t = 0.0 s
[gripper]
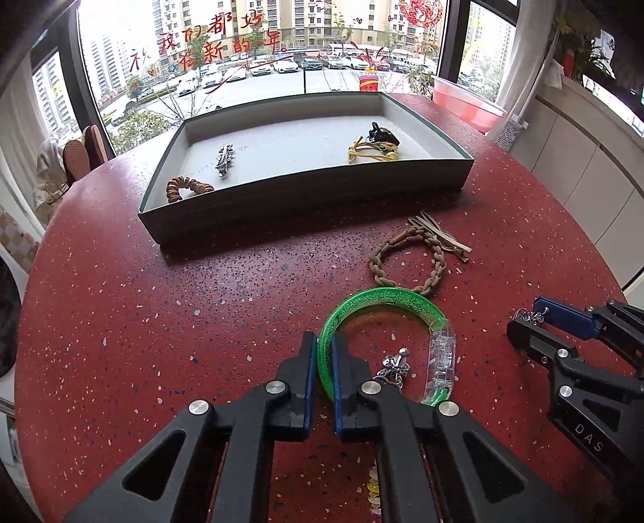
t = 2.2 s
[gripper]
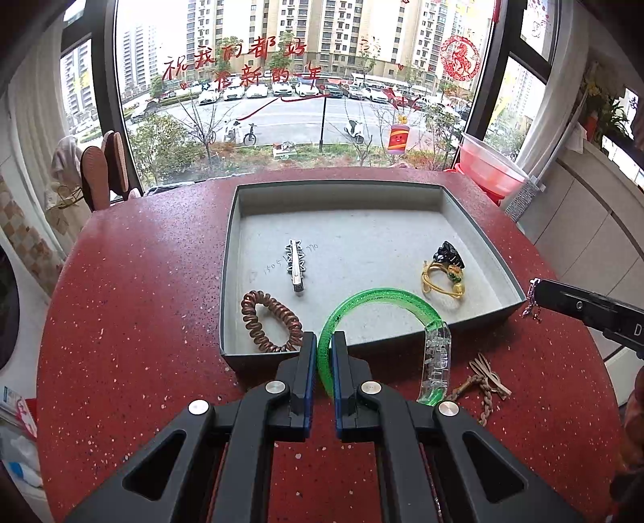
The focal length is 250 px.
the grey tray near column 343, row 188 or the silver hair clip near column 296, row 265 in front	the silver hair clip
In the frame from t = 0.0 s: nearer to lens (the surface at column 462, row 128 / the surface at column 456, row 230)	the surface at column 456, row 230
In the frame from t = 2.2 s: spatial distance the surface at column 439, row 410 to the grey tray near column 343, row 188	285 mm
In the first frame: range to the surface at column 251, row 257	164 mm
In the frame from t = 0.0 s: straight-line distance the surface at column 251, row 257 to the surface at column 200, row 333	62 mm
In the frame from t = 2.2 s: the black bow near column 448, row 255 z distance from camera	254 mm
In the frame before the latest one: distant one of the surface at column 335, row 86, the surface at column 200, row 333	the surface at column 335, row 86
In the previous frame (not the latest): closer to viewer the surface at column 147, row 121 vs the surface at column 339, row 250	the surface at column 339, row 250
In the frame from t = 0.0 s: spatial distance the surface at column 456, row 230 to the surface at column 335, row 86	4121 mm
